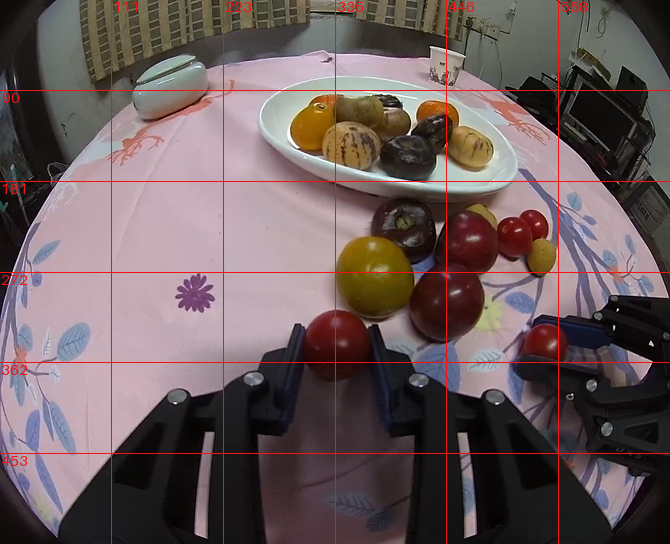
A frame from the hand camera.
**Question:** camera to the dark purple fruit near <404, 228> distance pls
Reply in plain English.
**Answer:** The camera is 5.8 inches from the dark purple fruit near <404, 228>.

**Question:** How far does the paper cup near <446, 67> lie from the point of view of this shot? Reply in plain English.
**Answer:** Looks like 13.4 inches.

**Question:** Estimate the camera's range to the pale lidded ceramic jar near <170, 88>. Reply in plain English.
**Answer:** I'd say 10.2 inches.

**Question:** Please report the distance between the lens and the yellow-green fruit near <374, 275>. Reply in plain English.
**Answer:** 4.4 inches, roughly.

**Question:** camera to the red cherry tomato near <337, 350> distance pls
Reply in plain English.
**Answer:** 4.0 inches from the camera.

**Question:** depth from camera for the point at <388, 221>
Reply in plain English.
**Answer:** 5.9 inches, roughly.

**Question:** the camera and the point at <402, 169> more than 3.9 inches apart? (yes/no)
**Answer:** yes

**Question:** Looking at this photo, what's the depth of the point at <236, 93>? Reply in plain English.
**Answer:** It's 12.4 inches away.

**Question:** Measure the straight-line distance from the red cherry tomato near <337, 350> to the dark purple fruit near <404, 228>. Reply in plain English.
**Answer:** Just about 3.3 inches.

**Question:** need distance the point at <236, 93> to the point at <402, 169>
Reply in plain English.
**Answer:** I'd say 12.4 inches.

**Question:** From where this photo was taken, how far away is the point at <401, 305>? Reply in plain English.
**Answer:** Somewhere near 4.7 inches.

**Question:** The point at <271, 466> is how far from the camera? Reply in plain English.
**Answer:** The point at <271, 466> sits about 3.4 inches away.

